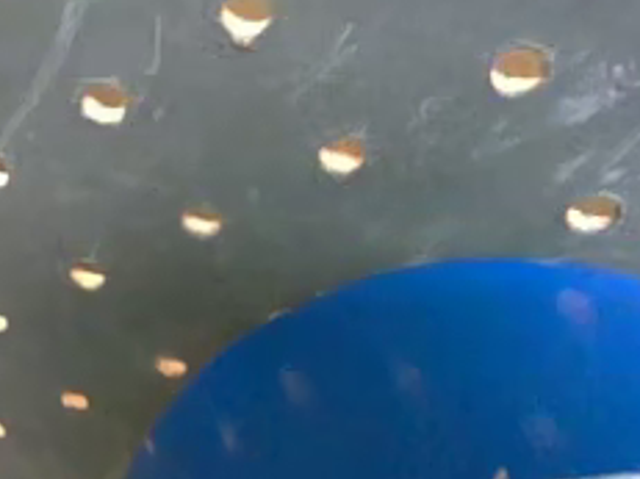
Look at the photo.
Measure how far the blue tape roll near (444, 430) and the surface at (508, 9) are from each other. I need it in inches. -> 1.6 in
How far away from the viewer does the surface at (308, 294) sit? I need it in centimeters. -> 11.7 cm
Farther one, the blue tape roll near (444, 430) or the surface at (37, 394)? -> the surface at (37, 394)
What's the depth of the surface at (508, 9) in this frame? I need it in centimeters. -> 9.2 cm
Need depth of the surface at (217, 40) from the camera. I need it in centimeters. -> 9.5 cm
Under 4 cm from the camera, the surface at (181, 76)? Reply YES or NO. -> NO
